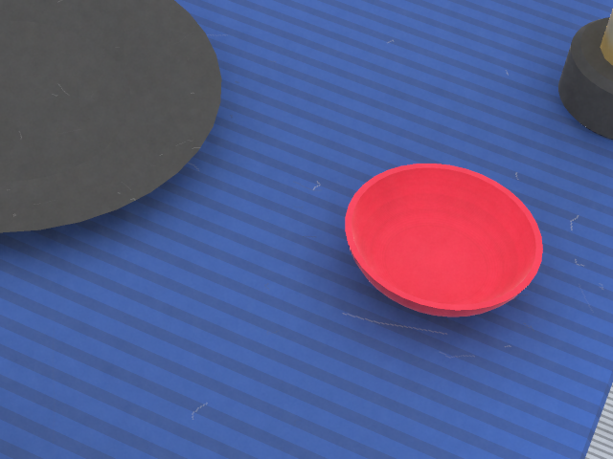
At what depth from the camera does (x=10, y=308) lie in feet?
1.884

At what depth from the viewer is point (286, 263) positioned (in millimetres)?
608

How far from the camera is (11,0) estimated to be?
0.704 meters

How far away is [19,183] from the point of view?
24.35 inches

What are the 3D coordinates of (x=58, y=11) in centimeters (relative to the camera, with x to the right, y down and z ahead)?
(-13.0, -11.5, 70.3)

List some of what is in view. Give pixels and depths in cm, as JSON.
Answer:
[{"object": "bowl", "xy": [442, 239], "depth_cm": 62.3}]

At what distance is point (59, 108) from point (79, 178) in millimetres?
54

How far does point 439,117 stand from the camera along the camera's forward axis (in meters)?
0.688

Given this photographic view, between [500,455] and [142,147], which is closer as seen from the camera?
[500,455]

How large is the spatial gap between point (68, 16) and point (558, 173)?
0.267 m

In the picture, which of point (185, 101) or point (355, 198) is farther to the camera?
point (185, 101)

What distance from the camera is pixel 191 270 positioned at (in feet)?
1.967

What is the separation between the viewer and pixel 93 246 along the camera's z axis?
603 mm

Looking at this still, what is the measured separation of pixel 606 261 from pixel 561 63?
0.145 metres

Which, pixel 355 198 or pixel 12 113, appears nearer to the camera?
pixel 355 198

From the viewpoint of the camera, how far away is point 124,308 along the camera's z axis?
22.86 inches

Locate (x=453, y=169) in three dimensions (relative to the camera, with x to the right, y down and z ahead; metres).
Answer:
(0.069, -0.028, 0.626)

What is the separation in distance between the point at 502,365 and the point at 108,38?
0.271 metres
